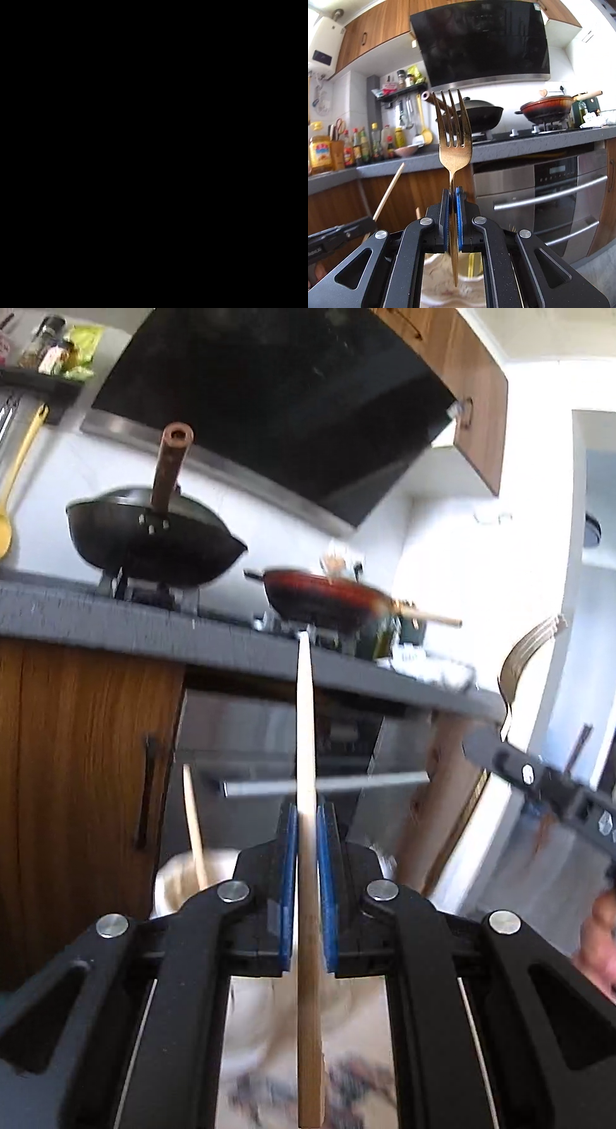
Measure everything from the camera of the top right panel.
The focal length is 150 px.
Question: What is the depth value of the point at <390, 103>?
Answer: About 40 inches.

Question: The point at <425, 170> is how far from the camera?
Answer: That's 18 inches.

Question: Camera-to-point at <426, 206> range?
Answer: Estimated at 19 inches.

Question: Check whether the distance from the camera to the point at <379, 146> is below 50 inches. Answer yes or no.
Answer: yes

Question: Tell me the distance between the point at <441, 60> and the point at <425, 170>.
Answer: It's about 30 inches.

